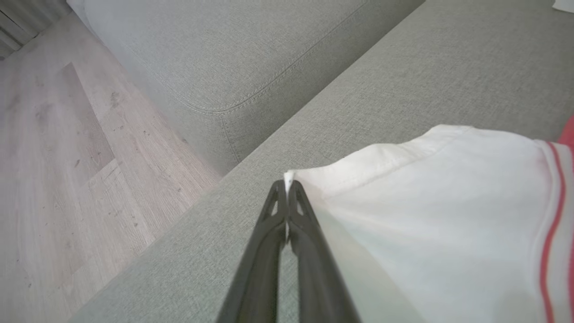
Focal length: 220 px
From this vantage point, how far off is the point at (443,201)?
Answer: 0.133 m.
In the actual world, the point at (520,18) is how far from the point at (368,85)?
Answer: 0.162 m.
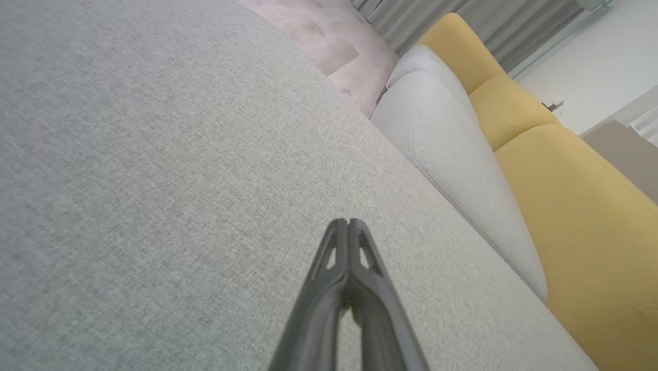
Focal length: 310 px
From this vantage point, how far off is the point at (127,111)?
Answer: 0.177 m.
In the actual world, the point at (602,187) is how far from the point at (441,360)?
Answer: 1.044 m.
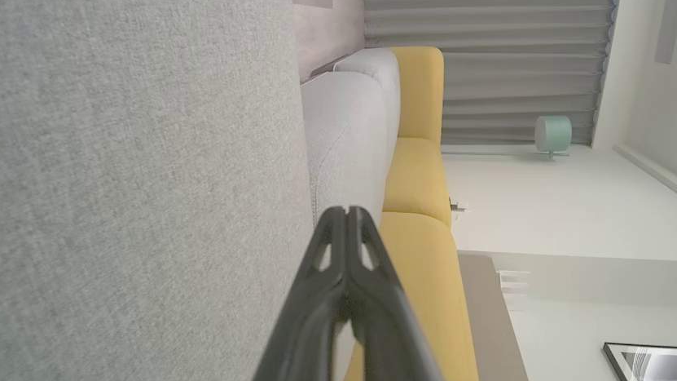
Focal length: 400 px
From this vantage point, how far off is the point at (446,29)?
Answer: 3.365 m.
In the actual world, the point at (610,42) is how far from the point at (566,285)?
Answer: 2.310 m.
